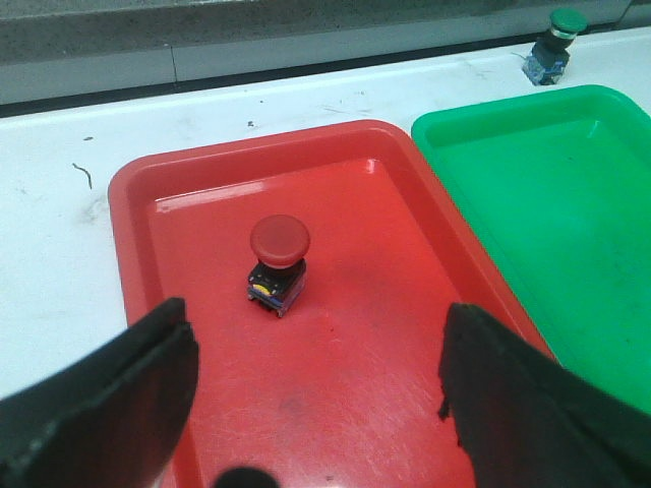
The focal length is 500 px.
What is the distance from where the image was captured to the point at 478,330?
96mm

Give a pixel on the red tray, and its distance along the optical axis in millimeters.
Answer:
[336,194], 443 millimeters

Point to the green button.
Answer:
(556, 43)

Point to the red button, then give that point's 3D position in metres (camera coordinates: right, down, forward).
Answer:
[277,259], at (-0.031, 0.024, 0.310)

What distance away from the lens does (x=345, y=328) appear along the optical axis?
0.363 m

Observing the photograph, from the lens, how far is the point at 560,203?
0.466 m

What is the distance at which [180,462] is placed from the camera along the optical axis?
29.0cm

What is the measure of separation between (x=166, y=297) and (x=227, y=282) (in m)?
0.045

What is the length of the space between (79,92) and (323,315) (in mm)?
321

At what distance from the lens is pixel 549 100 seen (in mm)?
518

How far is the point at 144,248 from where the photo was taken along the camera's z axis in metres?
0.371

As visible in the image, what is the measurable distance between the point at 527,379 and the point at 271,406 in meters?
0.271

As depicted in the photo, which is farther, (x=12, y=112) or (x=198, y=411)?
(x=12, y=112)

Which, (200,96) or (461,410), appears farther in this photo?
(200,96)

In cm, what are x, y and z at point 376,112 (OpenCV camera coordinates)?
(5.3, -11.5, 52.4)

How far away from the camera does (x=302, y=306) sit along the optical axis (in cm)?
37.1

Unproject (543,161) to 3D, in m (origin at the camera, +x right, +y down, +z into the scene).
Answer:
(0.217, -0.060, 0.500)

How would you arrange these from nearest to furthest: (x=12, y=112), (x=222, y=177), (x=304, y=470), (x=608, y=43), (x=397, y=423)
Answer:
(x=304, y=470) → (x=397, y=423) → (x=222, y=177) → (x=12, y=112) → (x=608, y=43)

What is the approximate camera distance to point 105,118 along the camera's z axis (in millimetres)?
474

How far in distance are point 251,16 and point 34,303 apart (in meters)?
0.304
